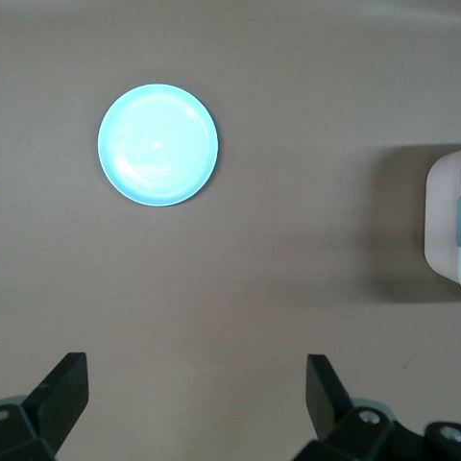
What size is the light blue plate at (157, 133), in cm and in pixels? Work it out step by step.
Real size ≈ 18.6 cm
Opposite edges: (157, 84), (157, 206)
Size in the image = 206 - 84 = 122 px
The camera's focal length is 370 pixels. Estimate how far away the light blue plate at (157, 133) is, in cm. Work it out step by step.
Distance from the camera = focal length * real size / size in the image = 370 * 18.6 / 122 = 56.4 cm
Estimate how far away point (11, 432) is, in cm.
9.8
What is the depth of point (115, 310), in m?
0.618
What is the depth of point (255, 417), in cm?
63.7
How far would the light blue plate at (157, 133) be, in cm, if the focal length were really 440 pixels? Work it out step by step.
Distance from the camera = focal length * real size / size in the image = 440 * 18.6 / 122 = 67.1 cm
